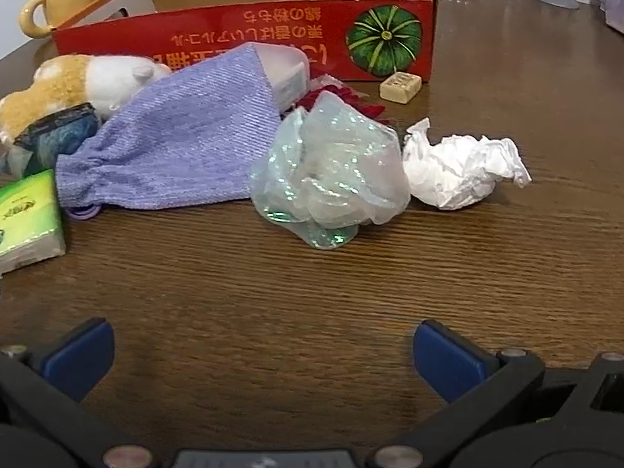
Looking at this image, is the purple cloth pouch placed to the right or the left of the green tissue pack?
Right
To reach where the yellow mug sits, must the plush toy move closer to the camera or farther from the camera?
Farther
Given the green tissue pack, is the small beige block at [399, 88] left or right of it in the image?
Right
Someone wants to drag the red cardboard box at [203, 40] to the small beige block at [399, 88]. Do they drag it right or left in the picture?
Right
From what you can see on screen, is the red cardboard box at [203, 40] up or down from the green tissue pack?
Up
